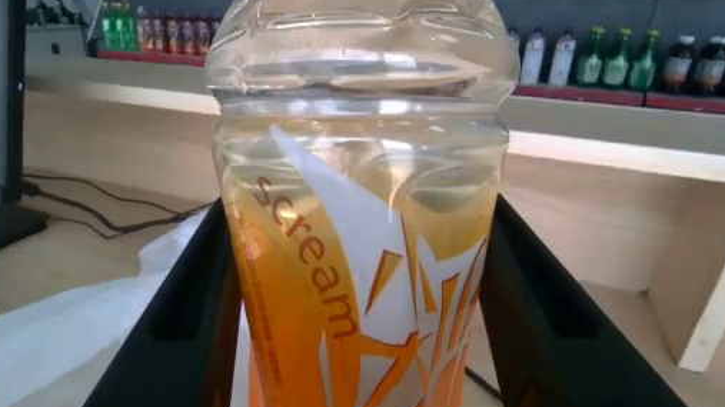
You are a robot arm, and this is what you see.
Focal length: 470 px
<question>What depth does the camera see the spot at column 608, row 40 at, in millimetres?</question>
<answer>About 1765 millimetres.</answer>
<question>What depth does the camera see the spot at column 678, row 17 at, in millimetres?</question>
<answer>About 1680 millimetres.</answer>
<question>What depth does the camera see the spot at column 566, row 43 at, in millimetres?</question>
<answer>About 1679 millimetres.</answer>
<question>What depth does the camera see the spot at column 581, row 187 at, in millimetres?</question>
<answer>About 415 millimetres.</answer>
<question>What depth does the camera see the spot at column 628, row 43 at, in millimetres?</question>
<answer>About 1644 millimetres.</answer>
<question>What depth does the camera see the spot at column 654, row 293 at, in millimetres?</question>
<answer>About 421 millimetres.</answer>
